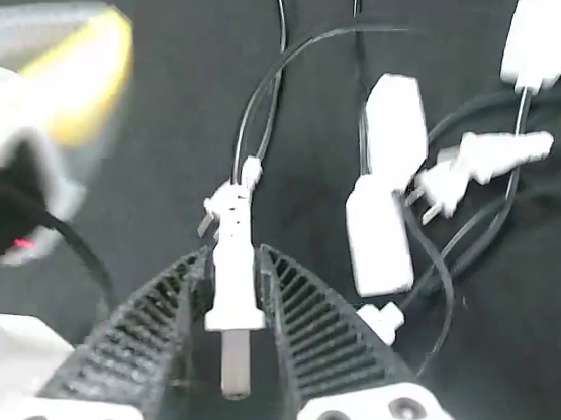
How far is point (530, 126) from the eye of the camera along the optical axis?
0.252 m

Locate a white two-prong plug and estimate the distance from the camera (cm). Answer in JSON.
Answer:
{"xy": [235, 292], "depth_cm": 12.7}

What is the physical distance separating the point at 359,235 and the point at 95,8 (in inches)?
9.36

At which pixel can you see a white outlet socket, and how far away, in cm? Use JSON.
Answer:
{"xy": [392, 116], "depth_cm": 24.5}

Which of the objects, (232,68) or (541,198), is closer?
(541,198)

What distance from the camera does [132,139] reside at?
0.279 meters

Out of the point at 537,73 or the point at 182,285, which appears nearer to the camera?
the point at 182,285

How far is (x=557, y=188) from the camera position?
0.795 ft

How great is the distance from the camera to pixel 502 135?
9.80 inches

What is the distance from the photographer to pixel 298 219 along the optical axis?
254mm

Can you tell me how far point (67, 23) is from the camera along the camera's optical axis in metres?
0.156

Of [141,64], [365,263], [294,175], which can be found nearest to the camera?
[365,263]

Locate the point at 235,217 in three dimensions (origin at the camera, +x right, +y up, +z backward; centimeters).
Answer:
(-1.4, -0.2, -13.6)

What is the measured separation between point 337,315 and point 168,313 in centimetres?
3.8

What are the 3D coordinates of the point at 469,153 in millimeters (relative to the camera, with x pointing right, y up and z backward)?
(94, 28, -233)

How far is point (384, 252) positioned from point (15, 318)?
0.657 feet

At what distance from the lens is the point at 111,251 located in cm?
26.2

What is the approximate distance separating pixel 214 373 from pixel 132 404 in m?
0.165

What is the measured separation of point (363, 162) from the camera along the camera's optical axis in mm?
257
